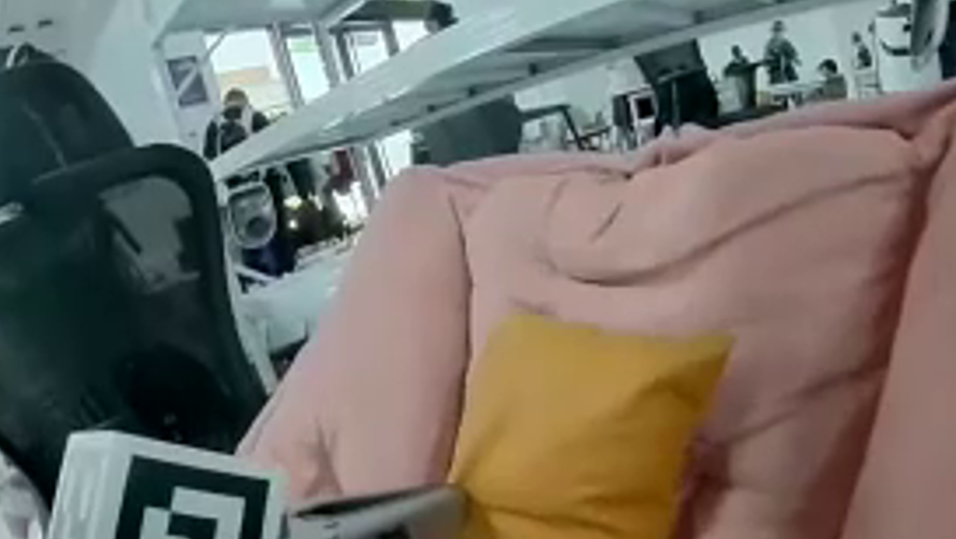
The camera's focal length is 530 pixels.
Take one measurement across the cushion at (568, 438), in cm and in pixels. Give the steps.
Physical span ≈ 12.9 cm
Opposite edges: (463, 420), (684, 459)
Span in pixels = sqrt((684 - 463)^2 + (459 - 420)^2) = 224 px
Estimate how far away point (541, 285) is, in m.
0.414
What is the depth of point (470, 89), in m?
1.317
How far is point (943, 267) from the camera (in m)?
0.208
